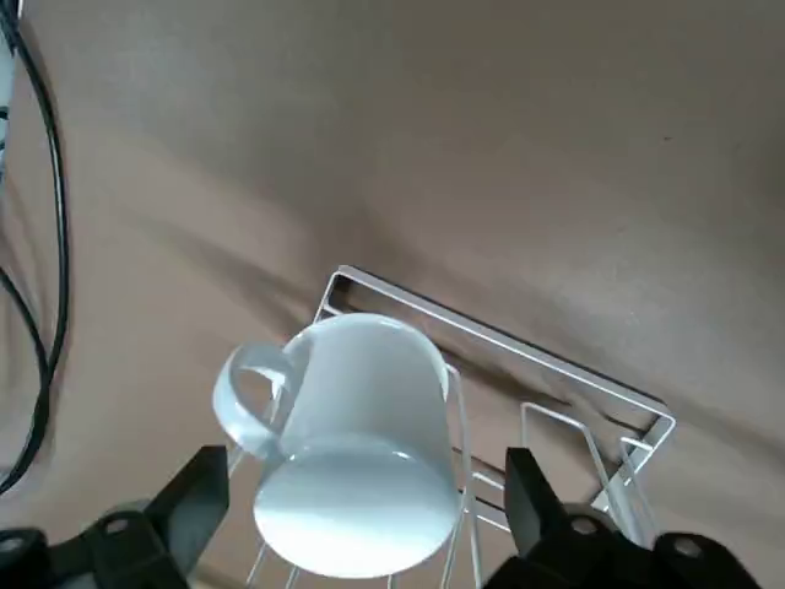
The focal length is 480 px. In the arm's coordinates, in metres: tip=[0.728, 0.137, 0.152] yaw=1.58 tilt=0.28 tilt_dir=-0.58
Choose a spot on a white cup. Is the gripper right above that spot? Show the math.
White cup: at (355, 454)
Spot straight below the gripper: (369, 455)
Gap right in the picture ~ -0.003 m
Gap up in the picture ~ 0.006 m
Picture right, in the arm's axes = (cos(yaw), sin(yaw)) = (cos(1.58), sin(1.58)) = (-0.009, 1.000)
Picture up, in the arm's axes = (-sin(yaw), cos(yaw)) = (-1.000, -0.009)
Move = gap right * picture right + gap up * picture up = -0.003 * (-0.009, 1.000) + 0.006 * (-1.000, -0.009) = (-0.006, -0.003) m
New position = tip + move = (0.728, 0.137) + (-0.006, -0.003) = (0.722, 0.134) m
Length of the move = sqrt((-0.006)**2 + (-0.003)**2) = 0.007 m
Lined up (within 0.02 m)? 0.007 < 0.02, so yes
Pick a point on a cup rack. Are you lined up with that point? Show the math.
Cup rack: at (568, 367)
Spot straight below the gripper: (369, 455)
Gap right in the picture ~ 0.092 m
Gap up in the picture ~ -0.043 m (measured in the arm's xy plane; from this camera angle, the point appears above the landing spot)
Picture right, in the arm's axes = (cos(yaw), sin(yaw)) = (cos(1.58), sin(1.58)) = (-0.009, 1.000)
Picture up, in the arm's axes = (-sin(yaw), cos(yaw)) = (-1.000, -0.009)
Move = gap right * picture right + gap up * picture up = 0.092 * (-0.009, 1.000) + (-0.043) * (-1.000, -0.009) = (0.042, 0.092) m
New position = tip + move = (0.728, 0.137) + (0.042, 0.092) = (0.770, 0.229) m
Length of the move = sqrt(0.042**2 + 0.092**2) = 0.101 m
Lined up (within 0.02 m)? 0.101 >= 0.02, so no
